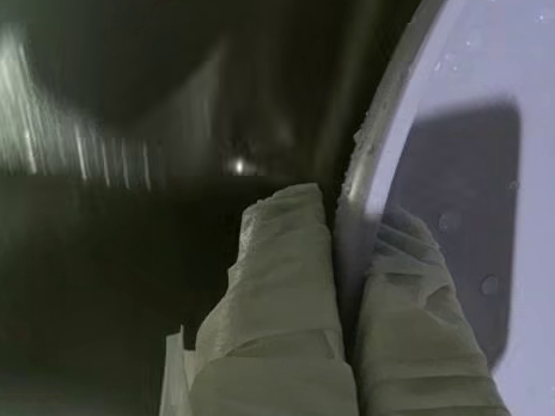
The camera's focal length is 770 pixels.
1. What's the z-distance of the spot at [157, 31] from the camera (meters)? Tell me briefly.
In camera coordinates, the spot at [157, 31] has a depth of 0.375 m.
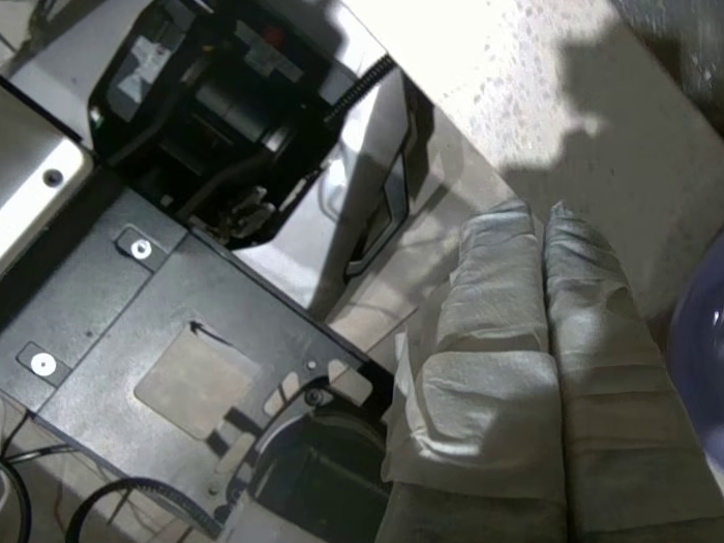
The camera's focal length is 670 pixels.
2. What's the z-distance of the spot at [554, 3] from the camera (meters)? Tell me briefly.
In camera coordinates, the spot at [554, 3] has a depth of 0.314 m.
